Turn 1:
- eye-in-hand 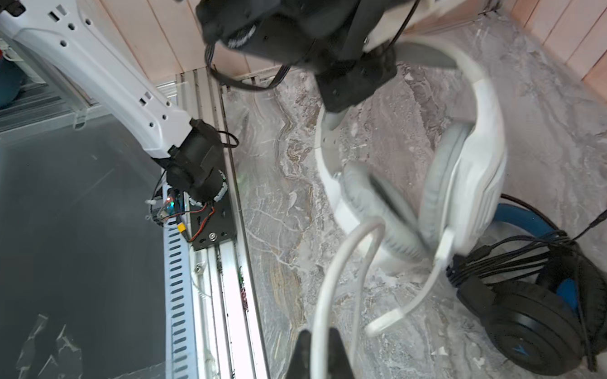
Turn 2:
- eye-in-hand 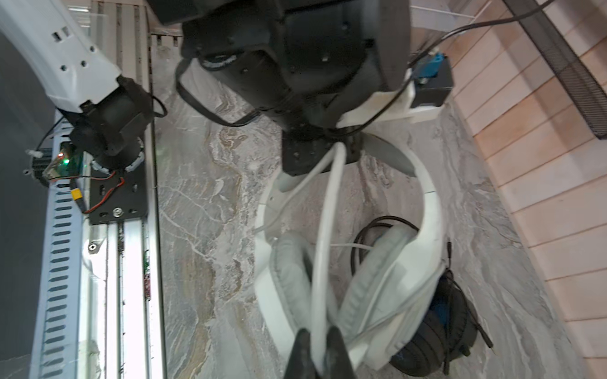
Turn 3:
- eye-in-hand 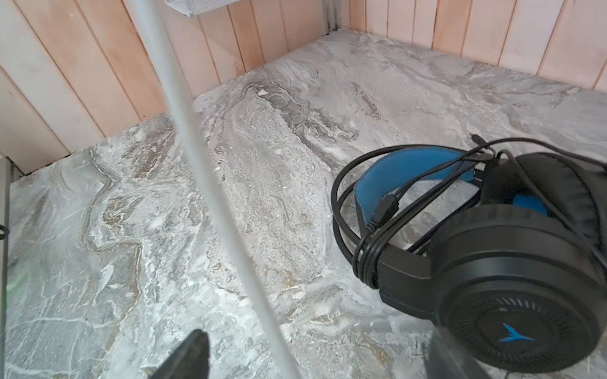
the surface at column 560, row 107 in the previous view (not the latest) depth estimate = 59.0cm.
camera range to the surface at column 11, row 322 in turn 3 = 31.1cm.
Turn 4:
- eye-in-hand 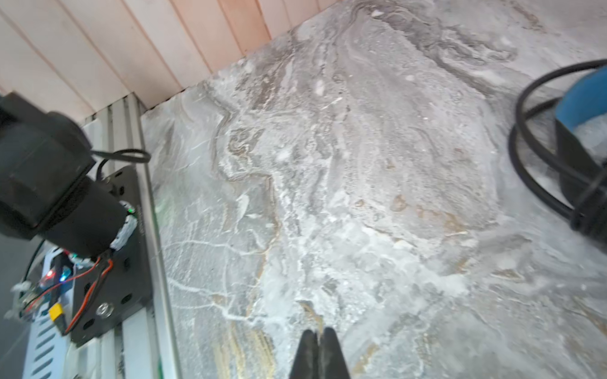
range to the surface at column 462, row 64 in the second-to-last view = 50.4cm.
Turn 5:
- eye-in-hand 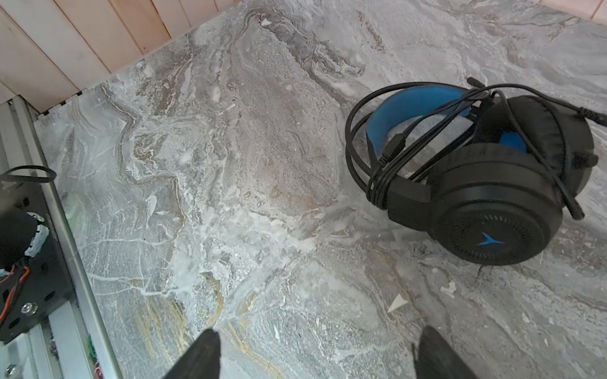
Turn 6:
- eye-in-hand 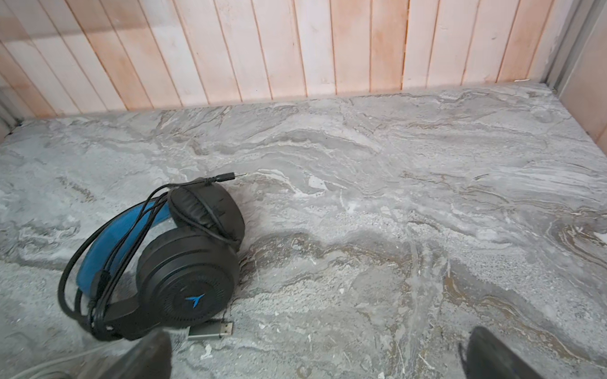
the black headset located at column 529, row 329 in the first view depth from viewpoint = 32.5cm.
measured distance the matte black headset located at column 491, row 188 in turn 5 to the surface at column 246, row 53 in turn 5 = 42.6cm.
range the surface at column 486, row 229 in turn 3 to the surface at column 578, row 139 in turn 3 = 28.4cm.
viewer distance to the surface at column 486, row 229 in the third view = 17.7cm.
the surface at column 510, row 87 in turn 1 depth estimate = 59.3cm.
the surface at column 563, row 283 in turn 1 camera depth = 37.9cm.
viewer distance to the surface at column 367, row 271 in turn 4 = 23.3cm.
